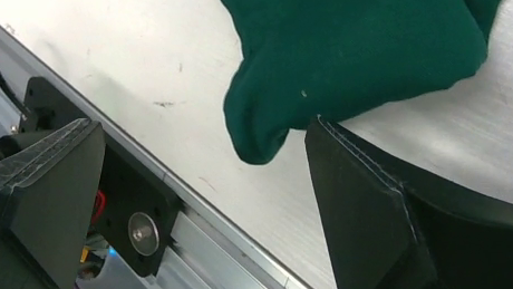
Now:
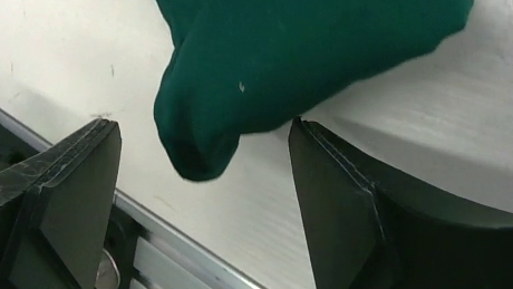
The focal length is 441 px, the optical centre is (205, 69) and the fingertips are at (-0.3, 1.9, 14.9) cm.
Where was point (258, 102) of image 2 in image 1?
[314, 106]
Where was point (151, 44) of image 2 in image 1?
[219, 51]
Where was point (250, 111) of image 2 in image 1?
[307, 112]
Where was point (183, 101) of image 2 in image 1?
[252, 99]
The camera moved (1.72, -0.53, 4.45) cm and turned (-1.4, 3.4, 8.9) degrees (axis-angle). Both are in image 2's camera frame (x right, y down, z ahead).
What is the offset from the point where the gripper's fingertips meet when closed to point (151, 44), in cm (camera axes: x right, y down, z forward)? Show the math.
Match in image 1: (219, 51)
Lens distortion: small
With the camera's turn undone = (219, 51) rotated by (1.4, -3.4, -8.9) degrees = (189, 40)
Parallax in x = 189 - 151 = 38 px
Pixels from centre = 189 - 205 = -16 px
Depth = (focal length × move right - pixels from centre × move ahead) / parallax = (441 × 1.72 - (-16) × 4.45) / 38 = (758.52 - (-71.2)) / 38 = 829.72 / 38 = 21.8 cm
Right of the camera = (x - centre x) × depth / focal length = (151 - 205) × 21.8 / 441 = -2.7 cm
Down from the camera = (y - centre y) × depth / focal length = (44 - 69) × 21.8 / 441 = -1.2 cm
Offset = (right, down, depth) - fingertips = (-2.7, -1.2, 21.8) - (-0.3, 1.9, 14.9) = (-2.4, -3.1, 6.9) cm
Between the fingers? no
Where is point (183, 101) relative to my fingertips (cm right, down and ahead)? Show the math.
Match in image 1: (252, 99)
Lens distortion: small
With the camera's turn undone = (252, 99) rotated by (1.4, -3.4, -8.9) degrees = (229, 83)
Parallax in x = 229 - 183 = 46 px
Pixels from centre = 229 - 205 = 24 px
Depth = (focal length × move right - pixels from centre × move ahead) / parallax = (441 × 1.72 - 24 × 4.45) / 46 = (758.52 - 106.8) / 46 = 651.72 / 46 = 14.2 cm
Right of the camera = (x - centre x) × depth / focal length = (183 - 205) × 14.2 / 441 = -0.7 cm
Down from the camera = (y - centre y) × depth / focal length = (101 - 69) × 14.2 / 441 = 1.0 cm
Offset = (right, down, depth) - fingertips = (-0.7, 1.0, 14.2) - (-0.3, 1.9, 14.9) = (-0.4, -0.9, -0.7) cm
Between the fingers? maybe
